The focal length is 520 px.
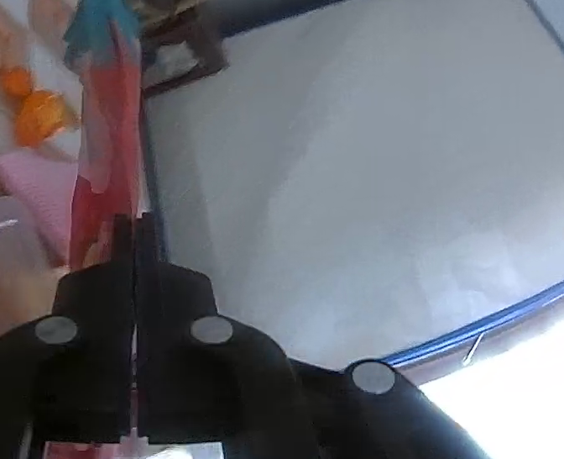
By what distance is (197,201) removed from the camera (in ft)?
6.374

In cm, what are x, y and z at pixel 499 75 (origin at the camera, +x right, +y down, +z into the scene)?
(94.1, -56.7, 197.3)

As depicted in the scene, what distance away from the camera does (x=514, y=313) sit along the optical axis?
5.598 feet

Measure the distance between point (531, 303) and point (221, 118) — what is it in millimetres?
1412

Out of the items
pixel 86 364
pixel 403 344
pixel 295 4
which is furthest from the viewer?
pixel 295 4

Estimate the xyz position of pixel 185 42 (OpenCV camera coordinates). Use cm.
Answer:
(-31.2, -62.4, 163.4)

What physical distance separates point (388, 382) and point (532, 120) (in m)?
2.120

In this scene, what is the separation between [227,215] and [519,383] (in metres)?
1.909

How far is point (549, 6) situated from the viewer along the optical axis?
8.421ft

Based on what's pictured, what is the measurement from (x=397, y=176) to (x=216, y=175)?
688 millimetres

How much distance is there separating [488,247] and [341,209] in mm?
571

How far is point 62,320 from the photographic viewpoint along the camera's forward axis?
7.9 centimetres

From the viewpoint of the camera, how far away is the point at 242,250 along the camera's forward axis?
6.129 ft

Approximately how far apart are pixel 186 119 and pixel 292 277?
78.5cm

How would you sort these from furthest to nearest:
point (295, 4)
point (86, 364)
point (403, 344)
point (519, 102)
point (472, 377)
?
point (472, 377)
point (295, 4)
point (519, 102)
point (403, 344)
point (86, 364)

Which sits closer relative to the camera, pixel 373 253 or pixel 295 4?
pixel 373 253

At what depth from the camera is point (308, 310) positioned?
70.32 inches

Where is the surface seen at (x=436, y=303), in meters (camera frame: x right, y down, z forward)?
(0.540, 0.272, 1.740)

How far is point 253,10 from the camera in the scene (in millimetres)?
2250

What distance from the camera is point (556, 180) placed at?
1.821 m

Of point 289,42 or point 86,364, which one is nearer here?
point 86,364

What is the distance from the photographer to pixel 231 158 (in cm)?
198.5

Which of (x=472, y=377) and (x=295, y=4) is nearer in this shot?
(x=295, y=4)
